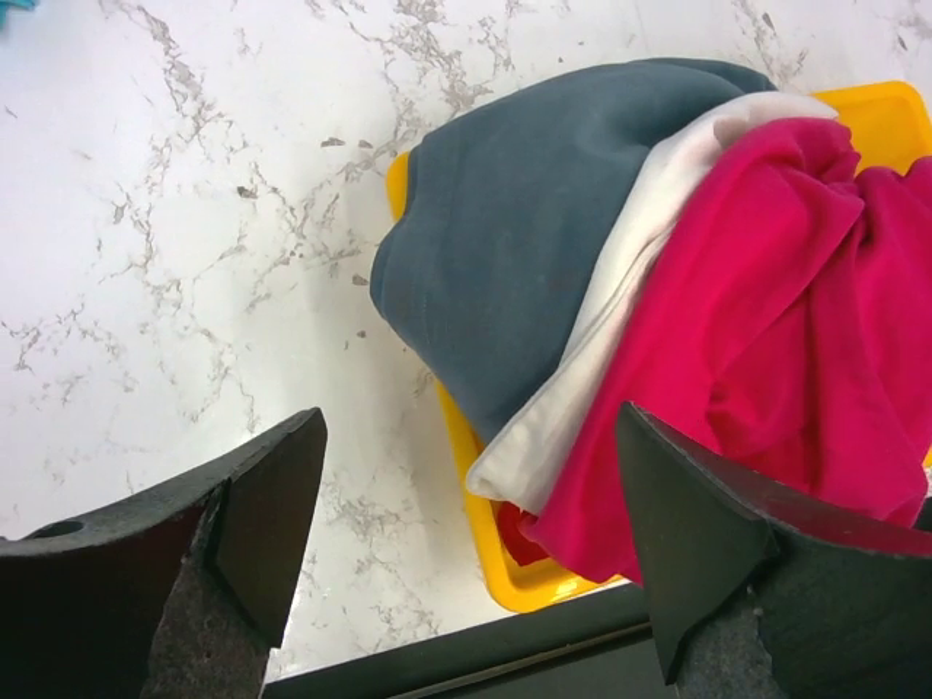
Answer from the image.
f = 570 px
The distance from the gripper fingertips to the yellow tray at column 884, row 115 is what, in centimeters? The fingertips are 40.7 cm from the yellow tray.
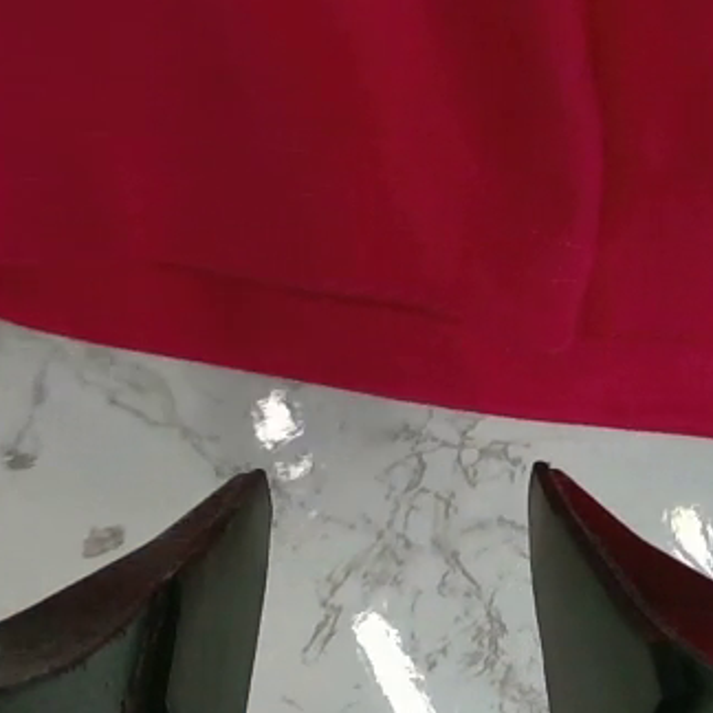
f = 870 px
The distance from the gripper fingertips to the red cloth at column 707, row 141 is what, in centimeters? The fingertips are 8.4 cm from the red cloth.
